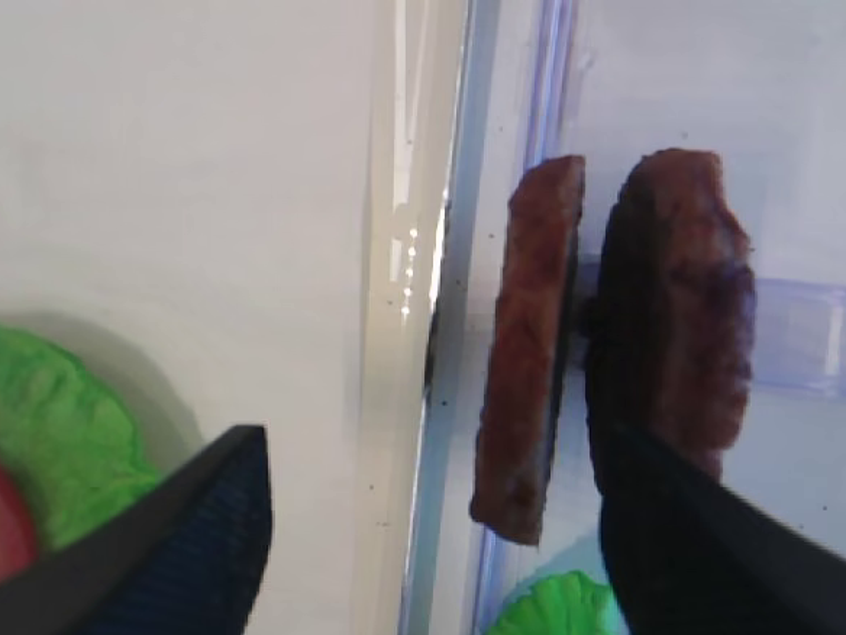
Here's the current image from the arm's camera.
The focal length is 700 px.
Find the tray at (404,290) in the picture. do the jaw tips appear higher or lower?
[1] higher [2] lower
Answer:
2
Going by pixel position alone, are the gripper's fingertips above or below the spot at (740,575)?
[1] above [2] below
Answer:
1
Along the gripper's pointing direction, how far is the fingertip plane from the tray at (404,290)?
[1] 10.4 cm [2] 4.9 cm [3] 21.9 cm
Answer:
1
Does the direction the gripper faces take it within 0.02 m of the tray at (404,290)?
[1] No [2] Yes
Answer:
2
